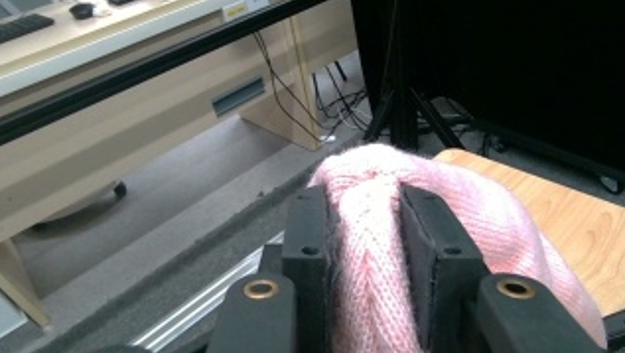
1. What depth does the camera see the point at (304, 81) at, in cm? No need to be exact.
169 cm
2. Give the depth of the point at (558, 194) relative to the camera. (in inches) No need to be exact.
22 in
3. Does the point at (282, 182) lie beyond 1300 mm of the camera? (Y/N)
Y
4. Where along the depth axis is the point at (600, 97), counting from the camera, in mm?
1230 mm
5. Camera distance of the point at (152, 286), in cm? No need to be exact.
136 cm
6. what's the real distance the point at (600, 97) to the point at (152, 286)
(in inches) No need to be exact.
58 in
